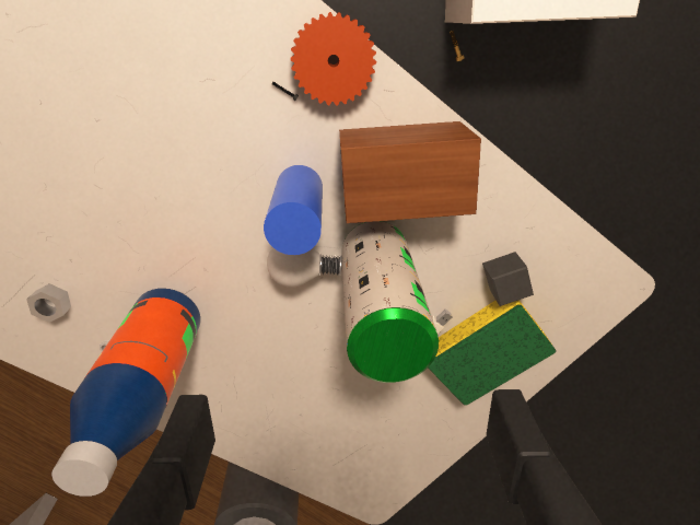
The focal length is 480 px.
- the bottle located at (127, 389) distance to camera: 29.8 centimeters
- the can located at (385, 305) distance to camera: 26.4 centimeters
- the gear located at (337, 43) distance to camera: 30.1 centimeters
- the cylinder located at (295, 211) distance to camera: 28.7 centimeters
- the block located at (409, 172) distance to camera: 30.3 centimeters
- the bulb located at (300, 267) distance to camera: 35.5 centimeters
